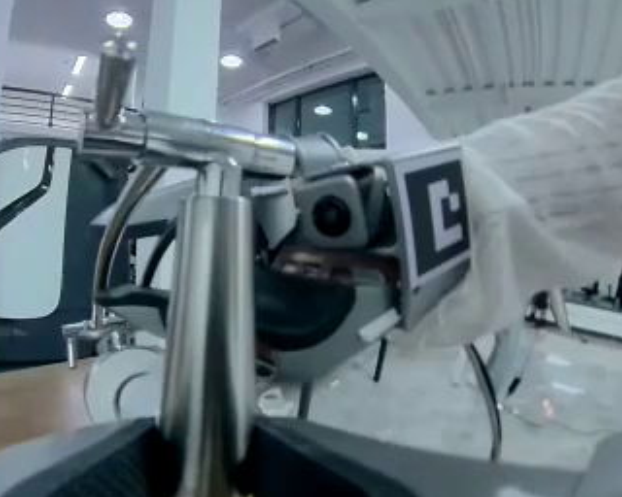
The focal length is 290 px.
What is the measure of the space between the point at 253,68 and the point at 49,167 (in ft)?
20.07

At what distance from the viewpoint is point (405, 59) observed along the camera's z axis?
2.70 m

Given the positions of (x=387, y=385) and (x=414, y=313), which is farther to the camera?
(x=387, y=385)

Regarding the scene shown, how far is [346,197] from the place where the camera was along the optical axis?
0.389 ft

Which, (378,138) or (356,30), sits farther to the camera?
(378,138)

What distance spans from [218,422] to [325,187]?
3.66 inches

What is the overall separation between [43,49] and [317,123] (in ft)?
18.90

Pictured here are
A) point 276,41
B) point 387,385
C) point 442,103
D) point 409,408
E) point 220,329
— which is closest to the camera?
point 220,329

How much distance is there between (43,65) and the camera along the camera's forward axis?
3.44 metres

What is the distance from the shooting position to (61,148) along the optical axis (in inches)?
33.85

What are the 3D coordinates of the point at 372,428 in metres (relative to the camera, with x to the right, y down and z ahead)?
(0.377, 0.929, 1.466)

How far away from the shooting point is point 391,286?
0.12 m

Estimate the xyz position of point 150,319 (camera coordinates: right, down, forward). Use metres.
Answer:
(-0.068, 0.031, 0.112)

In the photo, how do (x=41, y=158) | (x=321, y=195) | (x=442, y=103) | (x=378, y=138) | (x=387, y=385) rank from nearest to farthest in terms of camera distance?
(x=321, y=195) → (x=41, y=158) → (x=387, y=385) → (x=442, y=103) → (x=378, y=138)

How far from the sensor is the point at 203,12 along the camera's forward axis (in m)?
0.92

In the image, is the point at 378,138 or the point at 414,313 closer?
the point at 414,313

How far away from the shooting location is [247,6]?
4.04 m

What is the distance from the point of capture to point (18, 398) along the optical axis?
196mm

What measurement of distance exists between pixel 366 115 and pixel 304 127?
146.6 cm

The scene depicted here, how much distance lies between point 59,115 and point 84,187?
16.789 ft

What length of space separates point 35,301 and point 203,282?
4.089 ft

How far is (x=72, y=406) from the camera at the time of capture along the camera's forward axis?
0.740 feet

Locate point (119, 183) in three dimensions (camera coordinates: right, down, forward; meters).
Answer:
(-0.805, -0.308, 1.078)
